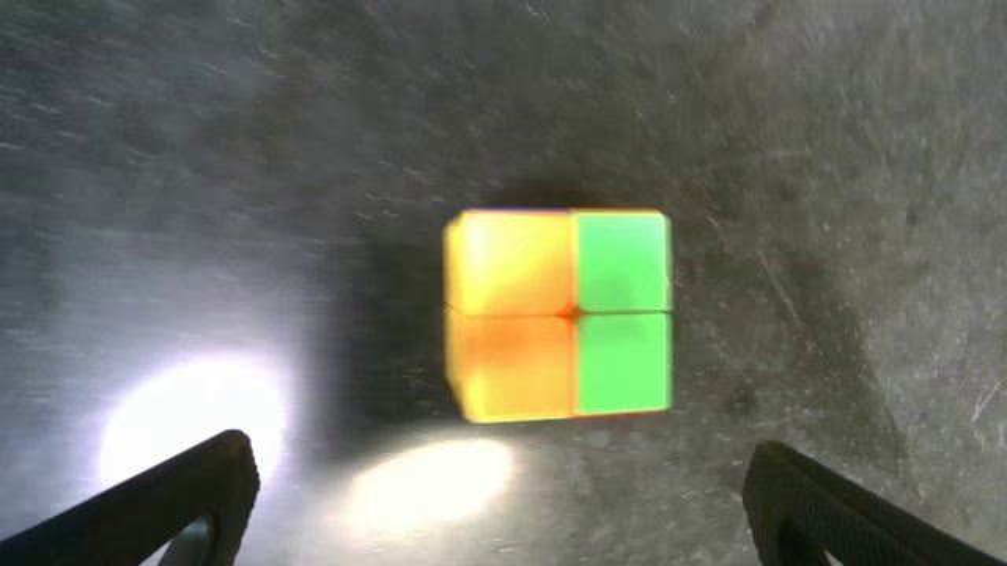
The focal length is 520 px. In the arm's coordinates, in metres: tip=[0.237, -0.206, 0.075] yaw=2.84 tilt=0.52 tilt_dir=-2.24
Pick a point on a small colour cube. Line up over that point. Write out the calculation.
Small colour cube: at (562, 316)
Where the gripper would land: (483, 415)
Error right in the picture ≈ 0.018 m
Error up in the picture ≈ 0.023 m
Picture right, in the arm's axes = (cos(yaw), sin(yaw)) = (cos(2.84), sin(2.84)) = (-0.955, 0.297)
Picture up, in the arm's axes = (-sin(yaw), cos(yaw)) = (-0.297, -0.955)
Move = error right * picture right + error up * picture up = 0.018 * (-0.955, 0.297) + 0.023 * (-0.297, -0.955) = (-0.024, -0.017) m
Goal = tip + move = (0.237, -0.206) + (-0.024, -0.017) = (0.213, -0.223) m
Distance to move = sqrt((-0.024)^2 + (-0.017)^2) = 0.029 m
Already lined up (within 0.02 m)? 0.029 >= 0.02, so no
